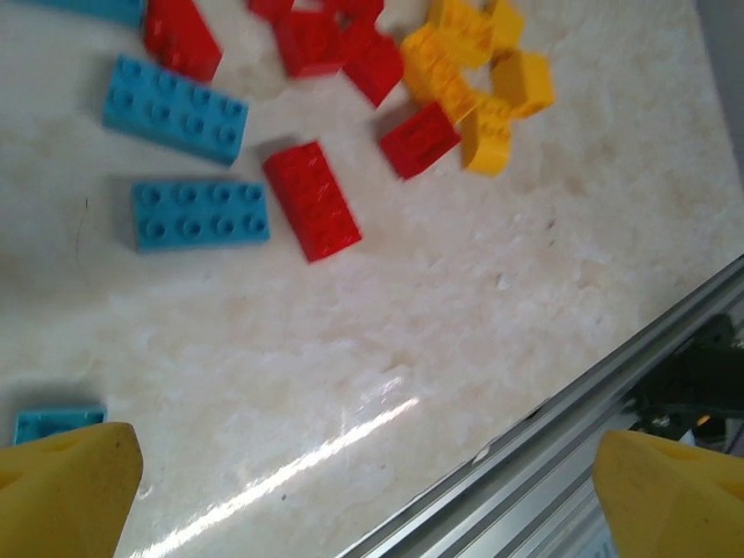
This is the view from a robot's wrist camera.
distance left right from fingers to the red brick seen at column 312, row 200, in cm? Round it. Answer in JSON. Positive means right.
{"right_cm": -3}
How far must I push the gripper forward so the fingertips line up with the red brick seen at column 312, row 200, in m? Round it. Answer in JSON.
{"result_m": 0.18}
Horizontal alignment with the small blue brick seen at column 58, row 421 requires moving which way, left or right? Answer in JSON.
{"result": "left"}
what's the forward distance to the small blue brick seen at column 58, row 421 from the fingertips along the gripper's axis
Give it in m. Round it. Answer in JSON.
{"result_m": 0.07}
